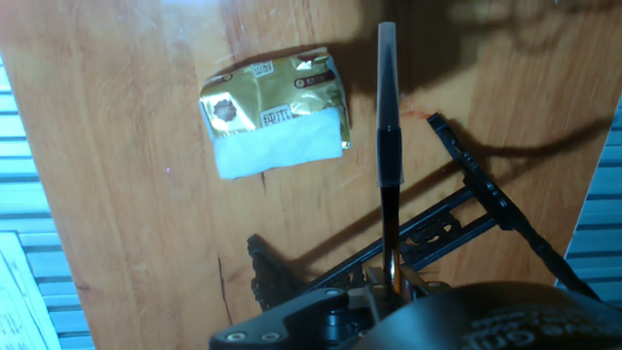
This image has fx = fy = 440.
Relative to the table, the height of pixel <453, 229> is 10.6 cm.
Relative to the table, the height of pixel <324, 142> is 5.6 cm.
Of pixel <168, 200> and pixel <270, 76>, pixel <168, 200> is lower.
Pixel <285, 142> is 5.8 cm above the table.
